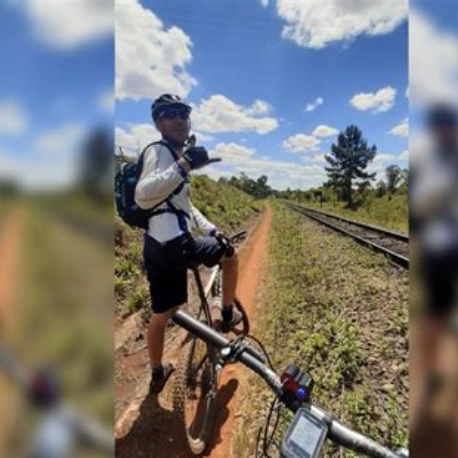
How far is it from the black backpack at pixel (129, 188) over to the cyclist at pixel (176, 228)? I need it in cm. A rough figure will do. Answer: 32
What's the real length of the cyclist at pixel (176, 228), longest dimension? I need it in cm. A rough figure will do. Answer: 155
